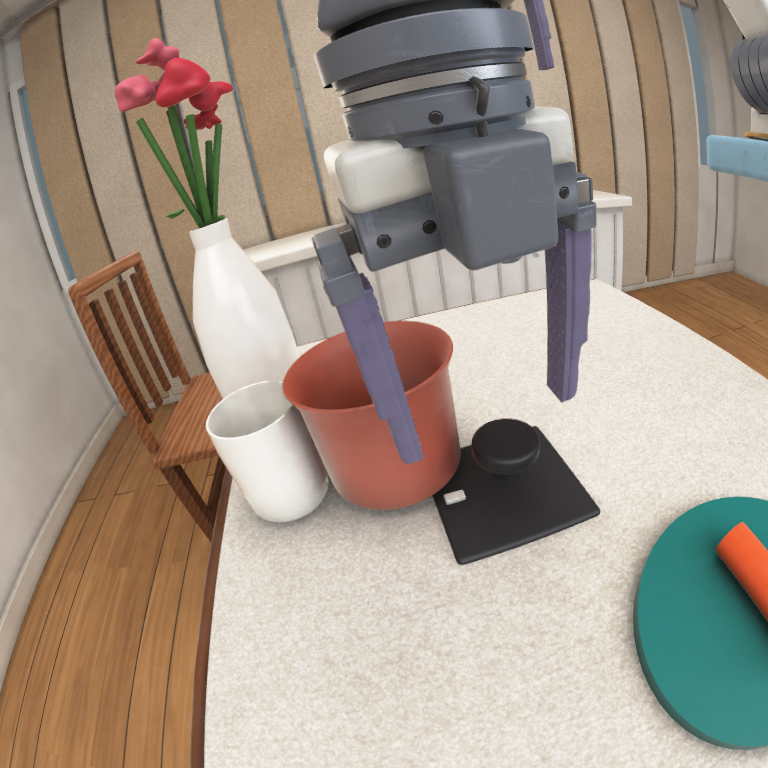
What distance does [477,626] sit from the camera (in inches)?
7.86

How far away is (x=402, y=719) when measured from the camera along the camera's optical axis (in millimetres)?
159

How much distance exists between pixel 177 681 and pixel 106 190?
6.913 ft

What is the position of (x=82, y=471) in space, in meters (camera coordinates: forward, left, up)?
(1.632, 1.567, -0.455)

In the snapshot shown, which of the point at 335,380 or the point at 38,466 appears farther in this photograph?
the point at 38,466

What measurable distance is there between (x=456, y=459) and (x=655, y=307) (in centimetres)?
246.5

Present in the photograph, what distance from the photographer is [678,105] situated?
166.5 cm

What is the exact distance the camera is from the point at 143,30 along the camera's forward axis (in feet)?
3.722

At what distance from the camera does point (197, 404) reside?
3.643 ft

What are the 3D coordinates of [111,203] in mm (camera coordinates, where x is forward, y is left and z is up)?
(1550, 1378, 913)

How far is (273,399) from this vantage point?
31.7 cm

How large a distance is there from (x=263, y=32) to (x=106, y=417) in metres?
2.263

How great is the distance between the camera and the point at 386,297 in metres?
1.635

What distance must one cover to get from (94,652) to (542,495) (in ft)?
4.671

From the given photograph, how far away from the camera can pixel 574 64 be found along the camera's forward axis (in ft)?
5.029

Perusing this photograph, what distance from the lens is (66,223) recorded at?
5.010ft

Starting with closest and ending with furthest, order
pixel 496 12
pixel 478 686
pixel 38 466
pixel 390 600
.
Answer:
1. pixel 496 12
2. pixel 478 686
3. pixel 390 600
4. pixel 38 466

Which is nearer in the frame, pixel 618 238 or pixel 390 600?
pixel 390 600

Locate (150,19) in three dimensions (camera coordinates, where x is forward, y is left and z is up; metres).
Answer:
(1.112, 1.129, 1.763)

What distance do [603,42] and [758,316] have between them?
76.02 inches

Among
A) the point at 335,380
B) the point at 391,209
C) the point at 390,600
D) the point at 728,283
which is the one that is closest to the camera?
the point at 391,209

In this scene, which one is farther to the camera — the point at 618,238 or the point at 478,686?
the point at 618,238

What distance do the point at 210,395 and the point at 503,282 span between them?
1285 mm
